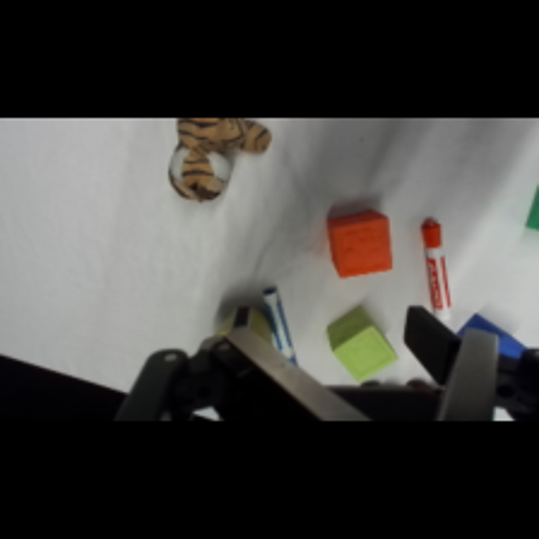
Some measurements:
- How far would I have to move to get from the striped tiger toy near (200, 172) to the yellow-green cube near (357, 340) in a straight line? Use mm.
= 248
- For the yellow-green cube near (357, 340) and the striped tiger toy, whose distance to the camera is larger?
= yellow-green cube
- Looking at the yellow-green cube near (357, 340), how wide is it? Use mm.
= 53
